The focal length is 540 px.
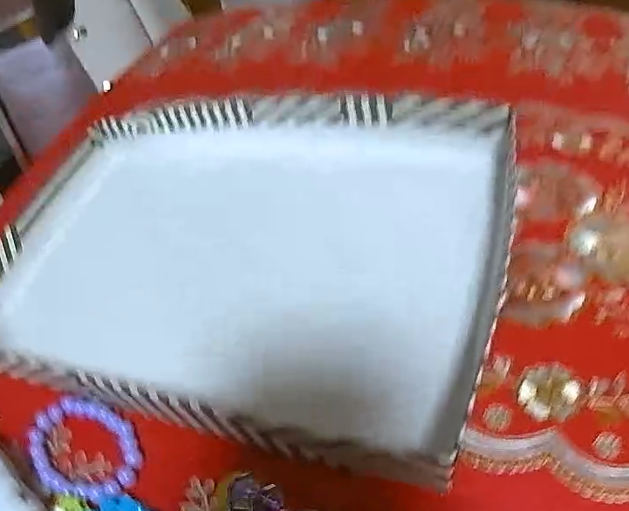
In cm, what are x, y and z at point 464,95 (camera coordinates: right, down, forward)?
(11.7, -13.0, 40.2)

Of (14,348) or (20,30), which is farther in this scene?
(20,30)

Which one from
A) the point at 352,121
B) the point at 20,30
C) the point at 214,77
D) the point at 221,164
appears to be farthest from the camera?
the point at 20,30

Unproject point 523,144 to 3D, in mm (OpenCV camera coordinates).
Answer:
(142, -82, 347)

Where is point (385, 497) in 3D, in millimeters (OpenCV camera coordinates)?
(31, 98, 204)

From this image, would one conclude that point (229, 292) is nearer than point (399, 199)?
Yes

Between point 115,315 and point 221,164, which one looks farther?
point 221,164

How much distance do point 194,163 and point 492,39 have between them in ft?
0.985

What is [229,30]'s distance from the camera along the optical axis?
61.4 cm

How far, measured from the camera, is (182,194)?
377 millimetres

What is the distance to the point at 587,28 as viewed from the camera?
1.540 ft

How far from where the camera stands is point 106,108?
544 millimetres

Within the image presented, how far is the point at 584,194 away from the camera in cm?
30.4

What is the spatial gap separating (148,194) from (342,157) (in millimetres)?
145

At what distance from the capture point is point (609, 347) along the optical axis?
0.755ft

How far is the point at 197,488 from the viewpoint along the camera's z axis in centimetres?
22.3

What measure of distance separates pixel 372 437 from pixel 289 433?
43mm

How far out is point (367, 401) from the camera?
0.766 ft

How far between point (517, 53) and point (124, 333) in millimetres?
401

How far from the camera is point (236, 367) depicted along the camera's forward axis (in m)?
0.262

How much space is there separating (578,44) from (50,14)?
851mm

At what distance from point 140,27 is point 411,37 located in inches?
22.60

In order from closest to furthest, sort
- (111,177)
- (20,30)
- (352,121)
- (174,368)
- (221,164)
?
(174,368), (352,121), (221,164), (111,177), (20,30)
